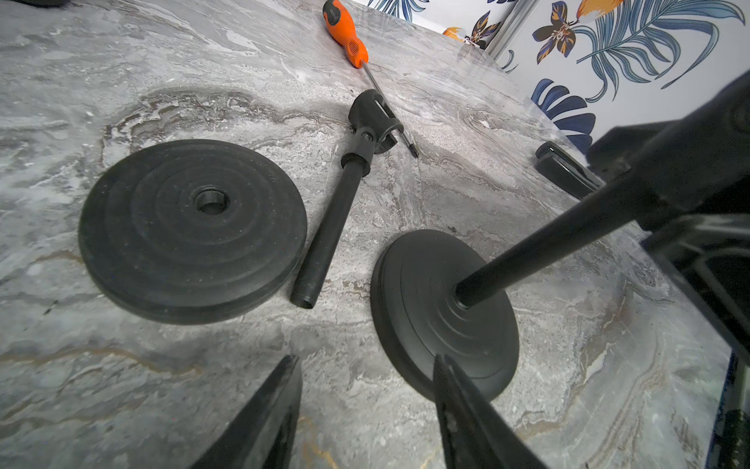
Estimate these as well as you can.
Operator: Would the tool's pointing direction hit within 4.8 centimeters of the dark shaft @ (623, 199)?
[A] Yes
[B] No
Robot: B
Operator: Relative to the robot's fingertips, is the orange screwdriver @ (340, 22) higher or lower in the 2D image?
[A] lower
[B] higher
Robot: B
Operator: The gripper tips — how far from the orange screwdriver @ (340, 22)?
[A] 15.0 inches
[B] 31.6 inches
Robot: A
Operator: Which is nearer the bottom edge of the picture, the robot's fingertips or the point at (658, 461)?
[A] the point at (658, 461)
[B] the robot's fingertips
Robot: A
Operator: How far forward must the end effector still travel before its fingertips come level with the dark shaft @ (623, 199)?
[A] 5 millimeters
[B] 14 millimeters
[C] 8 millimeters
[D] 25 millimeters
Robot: D
